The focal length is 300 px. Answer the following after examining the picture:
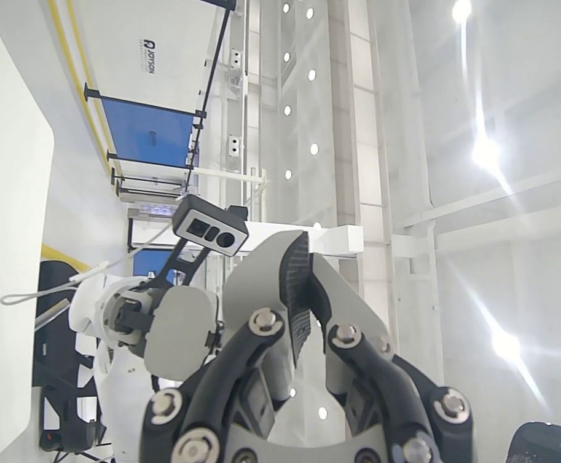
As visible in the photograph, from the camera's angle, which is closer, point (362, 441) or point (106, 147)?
point (362, 441)

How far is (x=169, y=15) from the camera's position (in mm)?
2259

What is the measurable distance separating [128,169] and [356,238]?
10.971 ft

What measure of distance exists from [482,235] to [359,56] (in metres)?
3.534

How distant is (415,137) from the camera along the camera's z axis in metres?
4.356

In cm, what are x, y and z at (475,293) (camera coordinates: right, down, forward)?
(246.8, 77.9, 345.4)

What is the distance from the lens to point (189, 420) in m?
0.064

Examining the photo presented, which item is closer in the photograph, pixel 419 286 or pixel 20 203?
pixel 20 203

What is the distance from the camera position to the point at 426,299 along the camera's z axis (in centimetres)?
392.2

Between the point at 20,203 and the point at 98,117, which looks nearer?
the point at 20,203

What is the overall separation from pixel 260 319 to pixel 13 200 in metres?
0.604

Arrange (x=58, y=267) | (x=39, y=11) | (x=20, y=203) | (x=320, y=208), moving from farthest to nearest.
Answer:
(x=320, y=208) → (x=39, y=11) → (x=58, y=267) → (x=20, y=203)

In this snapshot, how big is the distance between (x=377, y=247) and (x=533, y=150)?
7.559 feet

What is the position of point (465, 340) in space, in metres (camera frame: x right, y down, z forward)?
(2.393, 1.404, 3.483)

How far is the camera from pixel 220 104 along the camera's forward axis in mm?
5563

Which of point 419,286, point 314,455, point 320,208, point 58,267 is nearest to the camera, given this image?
point 314,455

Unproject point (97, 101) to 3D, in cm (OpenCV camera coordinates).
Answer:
(-179.6, -127.5, 307.0)

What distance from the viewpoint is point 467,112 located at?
12.290 ft

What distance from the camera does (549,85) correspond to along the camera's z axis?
2981 millimetres

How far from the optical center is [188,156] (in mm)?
4040

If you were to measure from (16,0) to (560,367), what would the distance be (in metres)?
5.250

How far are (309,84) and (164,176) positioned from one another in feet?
10.446

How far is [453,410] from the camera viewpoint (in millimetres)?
63
